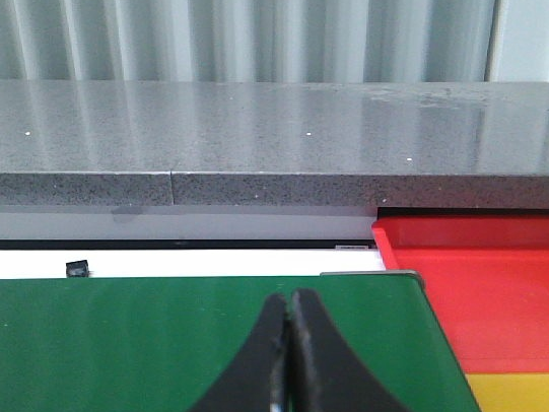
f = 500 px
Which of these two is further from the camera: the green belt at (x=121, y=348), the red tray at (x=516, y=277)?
The red tray
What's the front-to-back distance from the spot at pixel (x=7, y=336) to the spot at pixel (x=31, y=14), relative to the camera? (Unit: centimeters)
76.2 cm
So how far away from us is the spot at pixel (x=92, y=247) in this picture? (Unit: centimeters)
58.1 cm
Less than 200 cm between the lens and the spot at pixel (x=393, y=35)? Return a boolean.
True
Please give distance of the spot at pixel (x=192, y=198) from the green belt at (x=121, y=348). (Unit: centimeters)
24.6 cm
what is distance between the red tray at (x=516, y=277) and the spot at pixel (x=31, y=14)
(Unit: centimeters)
107.3 cm
